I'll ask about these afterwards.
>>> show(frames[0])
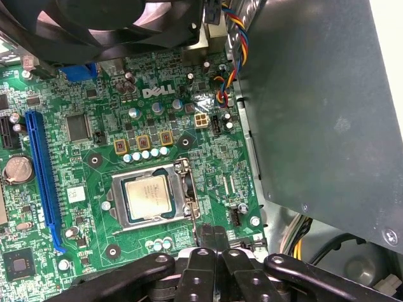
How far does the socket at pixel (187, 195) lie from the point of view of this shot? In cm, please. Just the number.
20.7
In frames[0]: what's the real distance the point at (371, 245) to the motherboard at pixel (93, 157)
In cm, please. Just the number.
26.0
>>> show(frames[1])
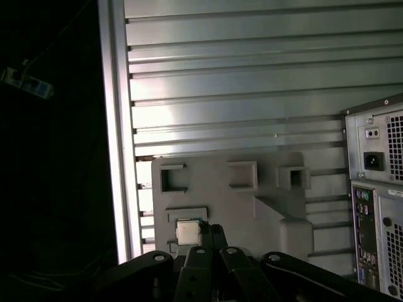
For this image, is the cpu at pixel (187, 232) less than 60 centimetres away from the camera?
yes
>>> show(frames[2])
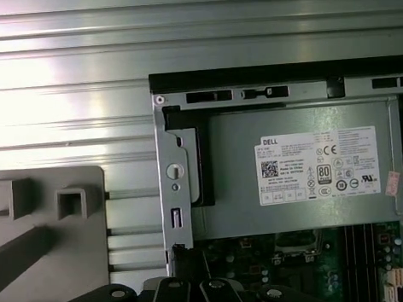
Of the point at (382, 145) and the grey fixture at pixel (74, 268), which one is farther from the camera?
grey fixture at pixel (74, 268)
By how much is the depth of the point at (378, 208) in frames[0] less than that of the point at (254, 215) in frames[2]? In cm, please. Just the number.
12.4
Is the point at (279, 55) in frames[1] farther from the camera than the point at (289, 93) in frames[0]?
yes
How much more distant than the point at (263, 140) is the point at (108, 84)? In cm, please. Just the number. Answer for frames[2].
14.5
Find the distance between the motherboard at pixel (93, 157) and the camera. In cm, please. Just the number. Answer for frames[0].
20.6
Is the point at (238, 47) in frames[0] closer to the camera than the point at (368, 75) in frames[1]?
yes
